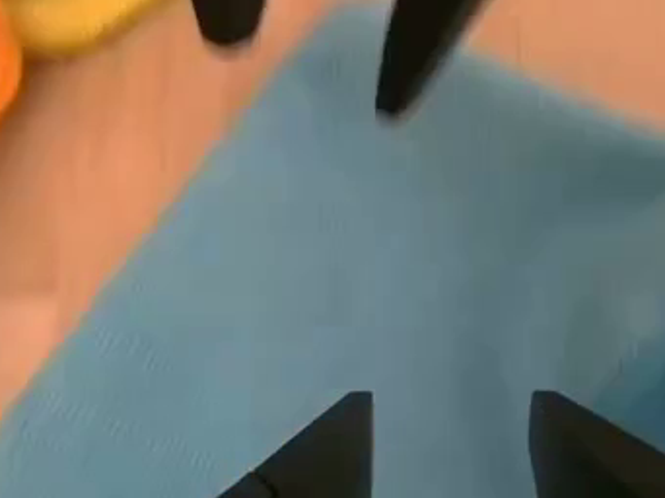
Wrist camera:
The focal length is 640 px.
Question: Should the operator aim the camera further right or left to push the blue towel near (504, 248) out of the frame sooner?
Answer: Left.

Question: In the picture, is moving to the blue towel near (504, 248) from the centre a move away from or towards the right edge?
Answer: Towards.

